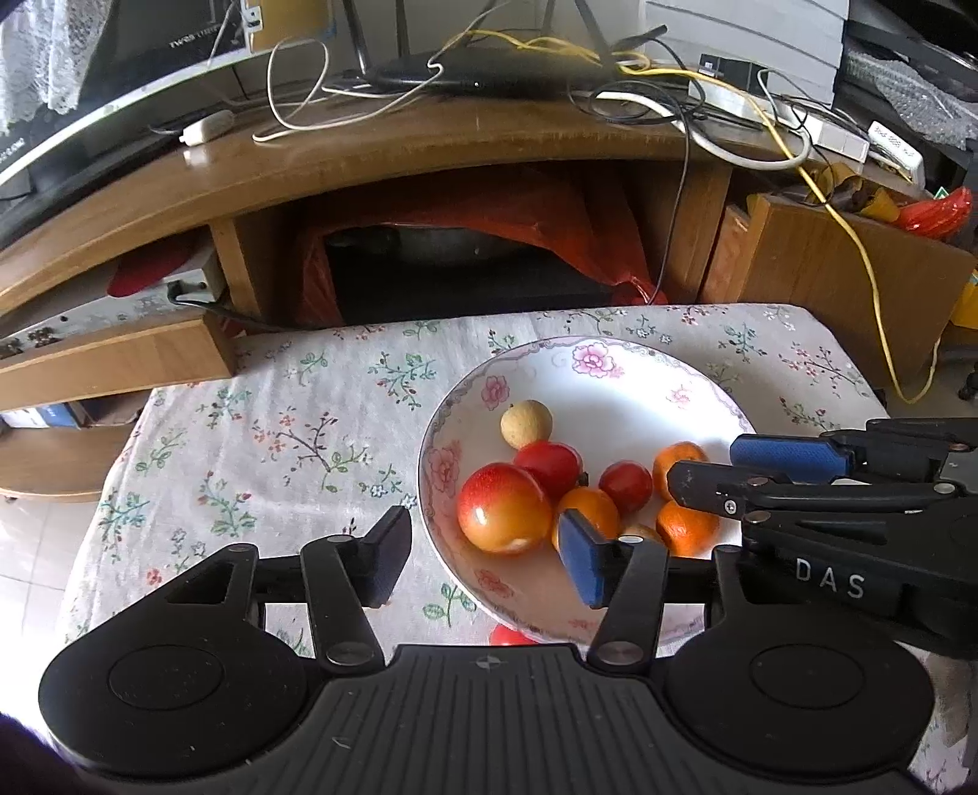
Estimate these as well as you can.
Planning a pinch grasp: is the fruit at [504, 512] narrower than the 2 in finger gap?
yep

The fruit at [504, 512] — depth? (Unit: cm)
Its depth is about 18.7 cm.

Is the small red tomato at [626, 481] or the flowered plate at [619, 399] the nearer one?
Should be the small red tomato.

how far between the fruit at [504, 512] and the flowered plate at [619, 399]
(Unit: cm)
Around 12.1 cm.

